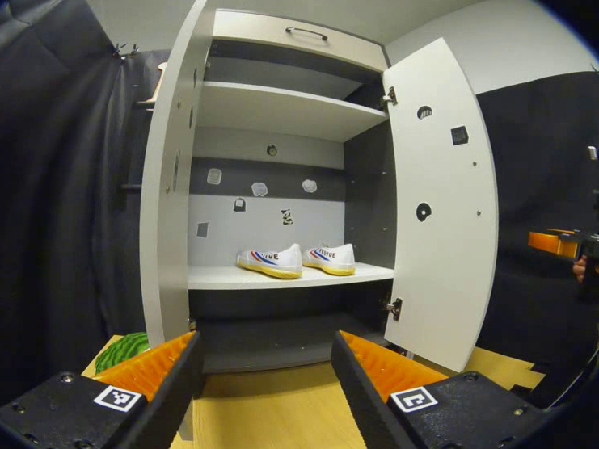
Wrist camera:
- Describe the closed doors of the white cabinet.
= The cabinet doors are not closed; both are standing open.
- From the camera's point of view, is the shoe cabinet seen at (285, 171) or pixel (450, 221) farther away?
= shoe cabinet seen at (285, 171)
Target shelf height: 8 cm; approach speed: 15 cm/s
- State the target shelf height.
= 8 cm
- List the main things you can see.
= Open cabinet, pair of shoes, stickers, dark curtains, orange gripper fingers, green striped object
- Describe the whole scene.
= A white and dark grey cabinet stands open, with a pair of white shoes on one of its shelves and small stickers on its back panel and a door. Dark curtains hang on both sides, and a green striped object sits at the lower left. Two orange gripper fingers with black-and-white markers reach in from the bottom.
